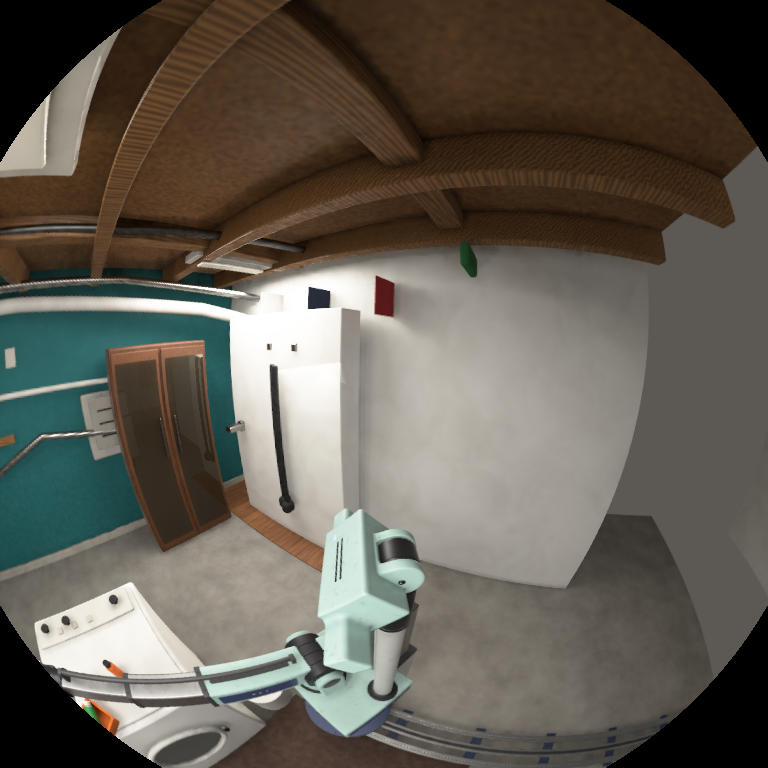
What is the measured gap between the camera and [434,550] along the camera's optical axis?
6.435 feet

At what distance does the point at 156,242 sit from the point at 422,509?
265.1cm

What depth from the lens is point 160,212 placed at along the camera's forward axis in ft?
2.888

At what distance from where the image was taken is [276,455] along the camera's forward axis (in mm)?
2065

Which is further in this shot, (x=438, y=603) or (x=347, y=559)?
(x=438, y=603)

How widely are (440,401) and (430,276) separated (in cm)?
84.2

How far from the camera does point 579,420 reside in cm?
134.1

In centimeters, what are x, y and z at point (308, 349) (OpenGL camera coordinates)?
(-52.8, 24.1, -180.8)

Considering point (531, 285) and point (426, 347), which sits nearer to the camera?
point (531, 285)

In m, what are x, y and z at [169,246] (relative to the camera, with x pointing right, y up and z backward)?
(-1.347, 0.863, -1.135)

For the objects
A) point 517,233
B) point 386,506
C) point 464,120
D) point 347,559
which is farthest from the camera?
point 386,506

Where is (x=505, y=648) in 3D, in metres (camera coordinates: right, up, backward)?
(0.827, -1.800, -1.034)

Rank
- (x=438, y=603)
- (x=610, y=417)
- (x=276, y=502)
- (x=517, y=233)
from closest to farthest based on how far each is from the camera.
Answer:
1. (x=517, y=233)
2. (x=610, y=417)
3. (x=438, y=603)
4. (x=276, y=502)

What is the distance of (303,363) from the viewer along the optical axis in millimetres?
1850

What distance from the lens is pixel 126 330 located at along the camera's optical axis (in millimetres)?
1661

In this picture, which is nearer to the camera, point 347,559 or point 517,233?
point 347,559

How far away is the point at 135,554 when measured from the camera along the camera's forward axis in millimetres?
1370

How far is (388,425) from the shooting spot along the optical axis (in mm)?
1982

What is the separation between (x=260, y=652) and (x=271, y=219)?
256.3 cm

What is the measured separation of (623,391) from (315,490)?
2.345 metres

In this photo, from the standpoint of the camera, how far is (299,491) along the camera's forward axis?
212.0 cm

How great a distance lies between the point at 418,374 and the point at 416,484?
849 millimetres

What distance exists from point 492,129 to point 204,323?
3064 mm
